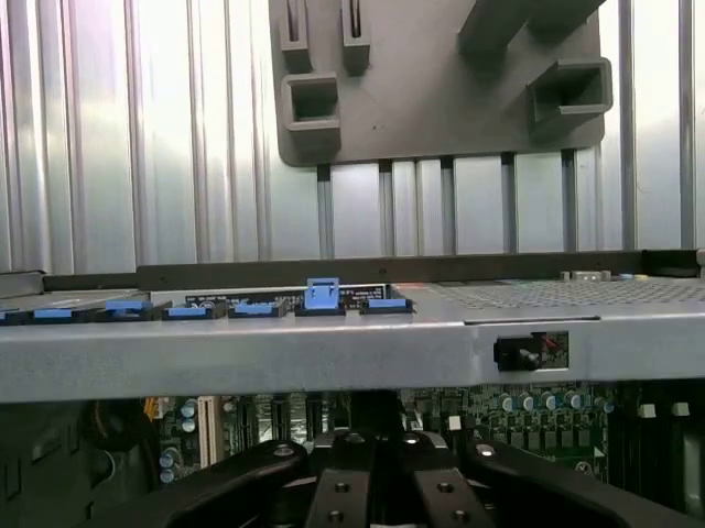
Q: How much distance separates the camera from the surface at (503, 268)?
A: ~0.264 metres.
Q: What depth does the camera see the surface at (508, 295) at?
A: ~0.180 metres.
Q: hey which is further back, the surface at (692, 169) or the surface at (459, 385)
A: The surface at (692, 169).
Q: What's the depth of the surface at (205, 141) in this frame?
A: ~0.273 metres.
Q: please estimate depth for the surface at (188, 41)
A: ~0.272 metres.
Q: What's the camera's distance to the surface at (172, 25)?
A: ~0.271 metres.
